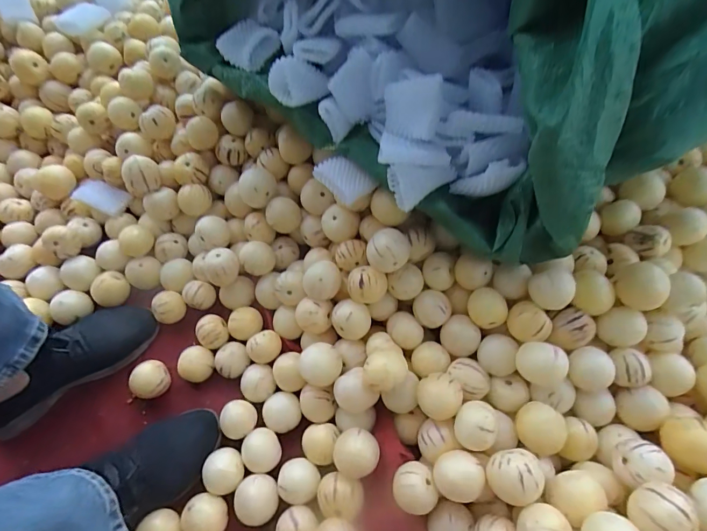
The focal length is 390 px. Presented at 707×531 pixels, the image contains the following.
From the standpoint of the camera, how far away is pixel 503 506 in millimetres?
426

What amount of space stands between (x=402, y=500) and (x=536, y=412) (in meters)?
0.176

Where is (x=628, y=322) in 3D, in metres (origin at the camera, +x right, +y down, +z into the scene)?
(0.315, 0.065, 0.451)

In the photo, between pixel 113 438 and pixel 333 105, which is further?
pixel 113 438

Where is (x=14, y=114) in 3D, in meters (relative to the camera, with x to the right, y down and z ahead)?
(-0.585, -0.260, 0.680)

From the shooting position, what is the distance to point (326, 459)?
46.5 cm

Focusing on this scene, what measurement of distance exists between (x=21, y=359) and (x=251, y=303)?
10.30 inches

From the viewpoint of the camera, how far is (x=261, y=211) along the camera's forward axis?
0.581 meters

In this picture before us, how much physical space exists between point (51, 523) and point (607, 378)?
547 millimetres

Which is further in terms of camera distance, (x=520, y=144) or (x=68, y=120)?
(x=68, y=120)

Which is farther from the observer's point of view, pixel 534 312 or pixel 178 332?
pixel 178 332

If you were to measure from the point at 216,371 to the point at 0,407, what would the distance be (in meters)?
0.243

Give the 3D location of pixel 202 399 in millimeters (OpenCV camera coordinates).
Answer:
(-202, 179, 527)

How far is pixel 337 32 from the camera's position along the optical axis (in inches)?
19.16

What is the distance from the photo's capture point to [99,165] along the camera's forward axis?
0.605 metres

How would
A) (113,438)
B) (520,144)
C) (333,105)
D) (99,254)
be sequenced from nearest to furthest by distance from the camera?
(520,144) < (333,105) < (113,438) < (99,254)

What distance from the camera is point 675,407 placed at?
0.452 m

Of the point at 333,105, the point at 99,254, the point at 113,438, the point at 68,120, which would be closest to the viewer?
the point at 333,105

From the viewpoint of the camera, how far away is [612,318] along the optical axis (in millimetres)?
460

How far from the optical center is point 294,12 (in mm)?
473

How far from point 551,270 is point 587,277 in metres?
0.058

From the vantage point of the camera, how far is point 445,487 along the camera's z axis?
1.336ft

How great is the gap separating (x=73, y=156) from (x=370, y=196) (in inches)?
20.51
